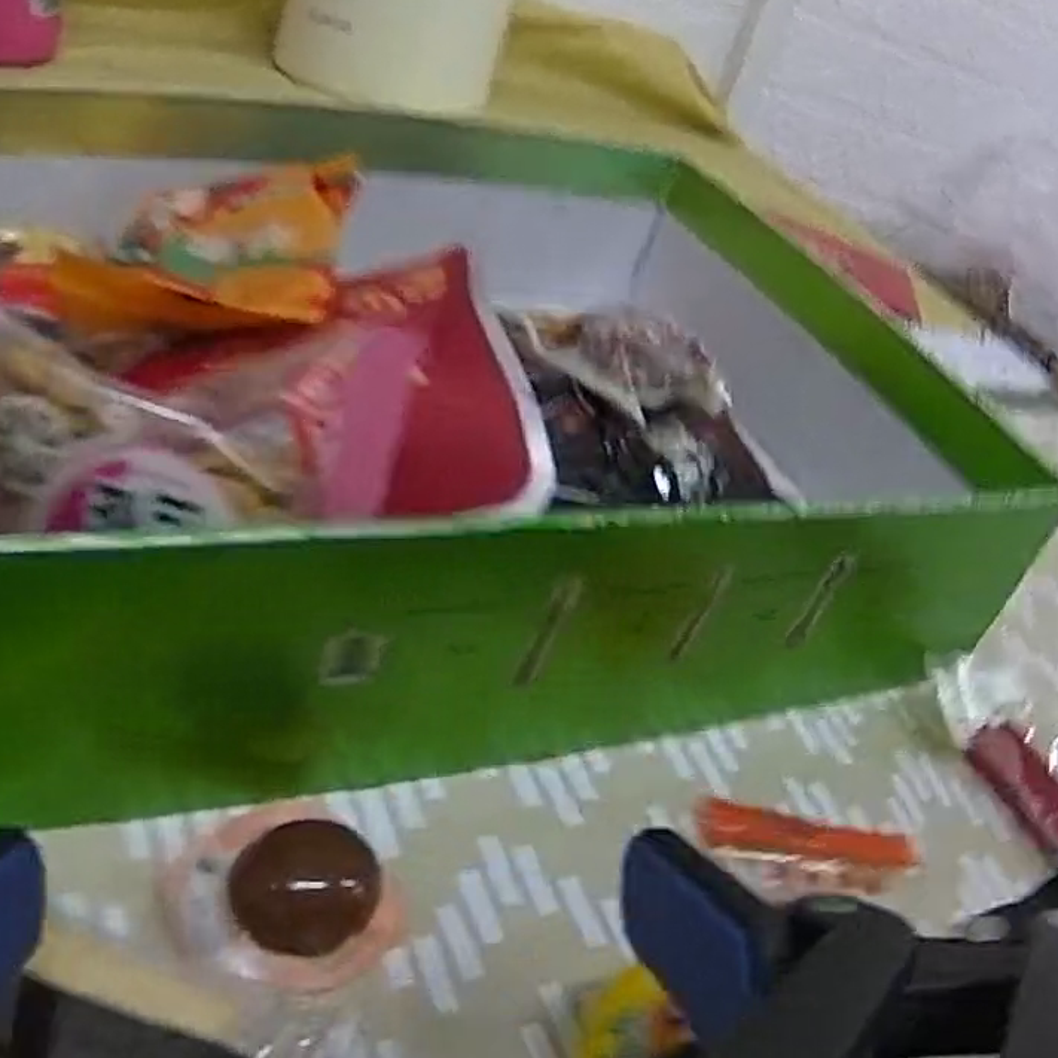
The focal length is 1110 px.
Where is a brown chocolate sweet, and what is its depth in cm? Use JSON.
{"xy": [304, 886], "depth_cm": 18.0}
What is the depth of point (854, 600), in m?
0.240
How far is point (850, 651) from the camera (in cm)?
25.9
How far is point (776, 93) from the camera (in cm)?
80.4
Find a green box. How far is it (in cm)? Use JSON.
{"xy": [97, 677], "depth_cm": 17.3}
